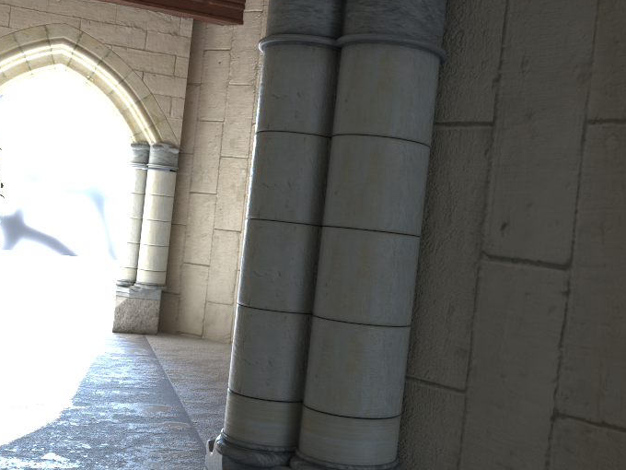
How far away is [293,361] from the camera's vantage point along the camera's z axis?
2117 millimetres

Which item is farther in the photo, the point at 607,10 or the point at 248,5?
the point at 248,5

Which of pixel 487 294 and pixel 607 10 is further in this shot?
pixel 487 294

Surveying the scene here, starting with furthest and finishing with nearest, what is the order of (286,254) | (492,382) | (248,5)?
(248,5) → (286,254) → (492,382)

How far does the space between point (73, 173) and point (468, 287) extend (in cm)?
780

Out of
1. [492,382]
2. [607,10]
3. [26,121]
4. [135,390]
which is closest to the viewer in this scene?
[607,10]

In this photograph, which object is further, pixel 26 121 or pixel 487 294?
pixel 26 121

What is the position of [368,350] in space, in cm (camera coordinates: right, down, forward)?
(14, 29, 200)

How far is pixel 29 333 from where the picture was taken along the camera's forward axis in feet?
22.7

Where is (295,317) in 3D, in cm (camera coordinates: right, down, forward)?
(-5, 21, 212)

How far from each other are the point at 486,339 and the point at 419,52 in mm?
729

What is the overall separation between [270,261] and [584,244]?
0.78 m

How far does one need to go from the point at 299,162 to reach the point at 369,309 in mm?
423

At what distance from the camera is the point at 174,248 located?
7889 millimetres

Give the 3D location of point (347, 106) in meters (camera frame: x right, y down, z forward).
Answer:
(0.09, -0.32, 2.05)

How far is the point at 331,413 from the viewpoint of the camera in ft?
6.60

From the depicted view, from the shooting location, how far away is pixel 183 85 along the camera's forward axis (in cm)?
766

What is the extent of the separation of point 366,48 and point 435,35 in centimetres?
18

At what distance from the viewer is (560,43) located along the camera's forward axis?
193 cm

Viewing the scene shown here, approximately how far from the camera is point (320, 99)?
6.96 ft

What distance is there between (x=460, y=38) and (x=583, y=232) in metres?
0.63

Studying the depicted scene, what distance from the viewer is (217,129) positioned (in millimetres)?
7727

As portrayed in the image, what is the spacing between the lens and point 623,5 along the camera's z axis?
71.8 inches
